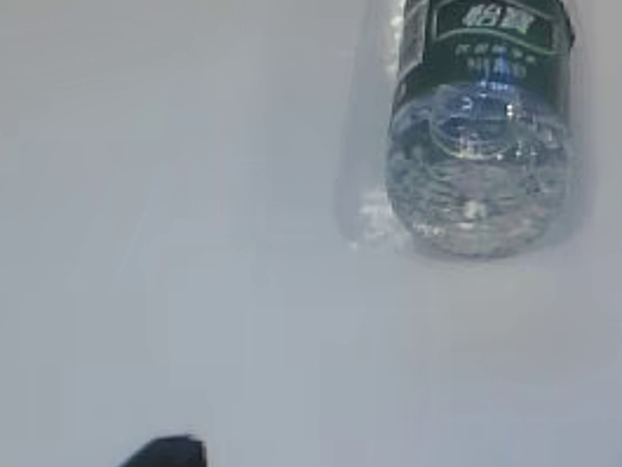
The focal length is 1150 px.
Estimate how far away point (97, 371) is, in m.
0.373
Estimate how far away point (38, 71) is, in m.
0.447
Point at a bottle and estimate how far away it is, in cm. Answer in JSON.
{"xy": [477, 158], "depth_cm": 35.2}
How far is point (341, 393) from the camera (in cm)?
36.7
